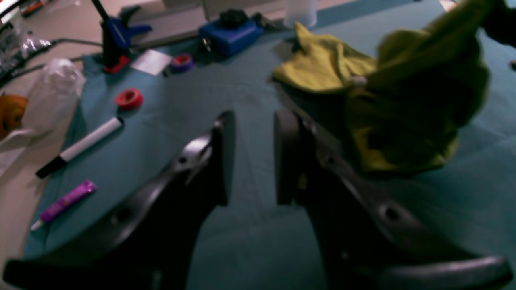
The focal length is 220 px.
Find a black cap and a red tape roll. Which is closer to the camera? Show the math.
Black cap: pixel (50, 167), depth ≈ 33.5 cm
Red tape roll: pixel (129, 98), depth ≈ 43.3 cm
Depths: 33.5 < 43.3
Closer to the camera: black cap
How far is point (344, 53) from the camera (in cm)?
39.6
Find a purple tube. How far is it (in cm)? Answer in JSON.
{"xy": [65, 203], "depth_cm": 29.4}
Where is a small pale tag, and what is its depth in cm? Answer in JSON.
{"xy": [358, 81], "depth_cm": 27.8}
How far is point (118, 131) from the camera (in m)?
0.384
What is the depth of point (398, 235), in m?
0.054
